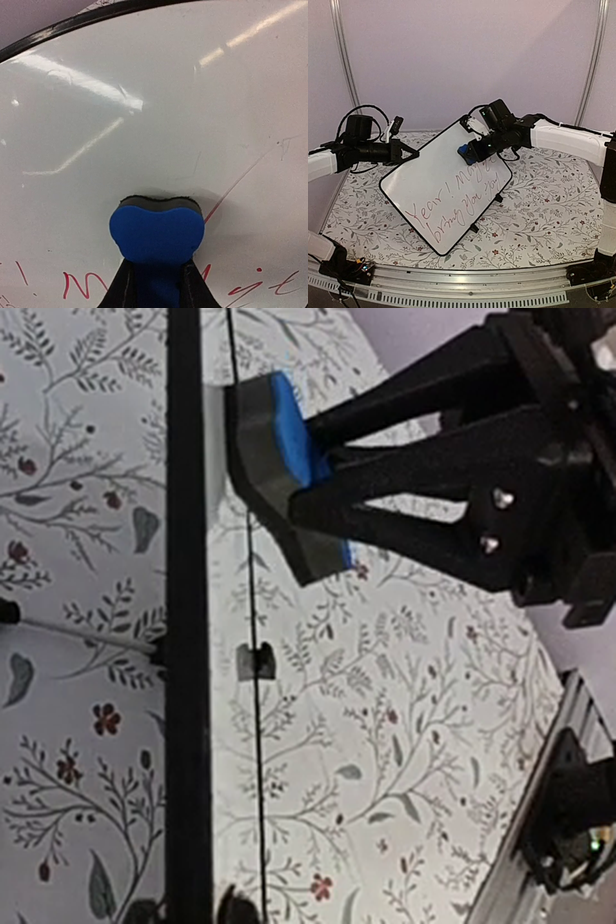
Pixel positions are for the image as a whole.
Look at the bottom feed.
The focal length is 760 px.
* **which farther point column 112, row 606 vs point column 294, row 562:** point column 112, row 606
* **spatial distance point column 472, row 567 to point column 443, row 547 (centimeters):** 1.2
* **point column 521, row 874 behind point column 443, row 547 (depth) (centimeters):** 36.7
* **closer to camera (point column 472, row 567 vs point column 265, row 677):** point column 472, row 567
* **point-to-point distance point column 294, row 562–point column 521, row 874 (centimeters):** 47.4
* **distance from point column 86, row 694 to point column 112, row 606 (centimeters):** 5.3
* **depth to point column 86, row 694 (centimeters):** 35.5
